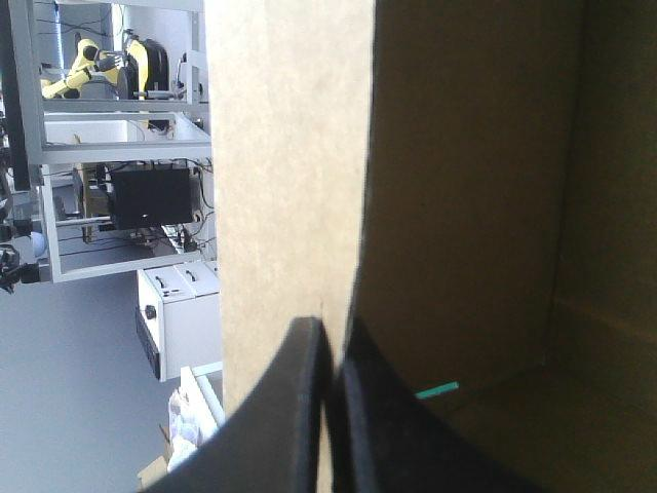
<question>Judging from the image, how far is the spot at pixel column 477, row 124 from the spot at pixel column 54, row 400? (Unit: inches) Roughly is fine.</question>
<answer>64 inches</answer>
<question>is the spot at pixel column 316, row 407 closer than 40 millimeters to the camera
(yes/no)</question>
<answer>no</answer>
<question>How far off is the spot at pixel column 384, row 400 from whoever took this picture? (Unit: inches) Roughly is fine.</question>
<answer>3 inches</answer>
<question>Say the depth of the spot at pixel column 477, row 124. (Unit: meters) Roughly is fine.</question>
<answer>0.21 meters</answer>
